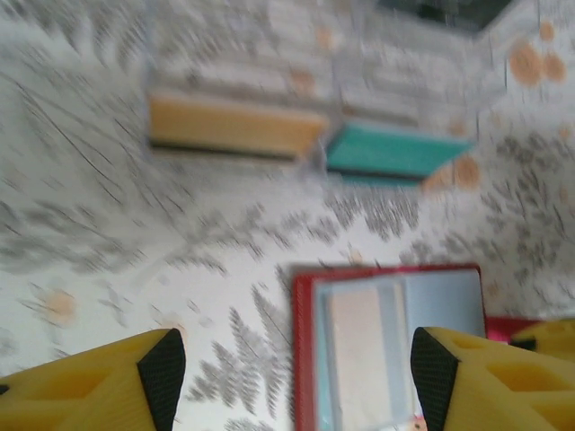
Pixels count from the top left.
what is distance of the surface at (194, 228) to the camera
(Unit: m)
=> 0.204 meters.
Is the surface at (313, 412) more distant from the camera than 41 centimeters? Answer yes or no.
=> No.
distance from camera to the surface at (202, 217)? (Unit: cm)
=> 20.7 centimeters.
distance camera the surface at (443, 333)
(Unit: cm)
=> 8.3 centimeters.
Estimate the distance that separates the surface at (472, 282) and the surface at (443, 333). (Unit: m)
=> 0.205 meters.
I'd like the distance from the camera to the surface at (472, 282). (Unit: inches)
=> 10.3 inches.
